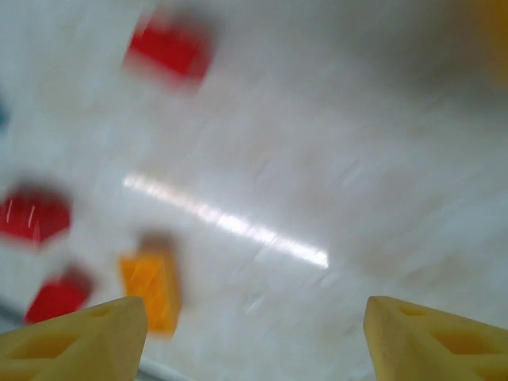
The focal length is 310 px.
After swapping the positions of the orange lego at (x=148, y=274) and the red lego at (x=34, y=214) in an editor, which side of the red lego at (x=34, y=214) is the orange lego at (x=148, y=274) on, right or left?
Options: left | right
left
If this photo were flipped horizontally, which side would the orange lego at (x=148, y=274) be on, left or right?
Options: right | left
right
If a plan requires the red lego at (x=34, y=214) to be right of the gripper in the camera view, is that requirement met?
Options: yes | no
no
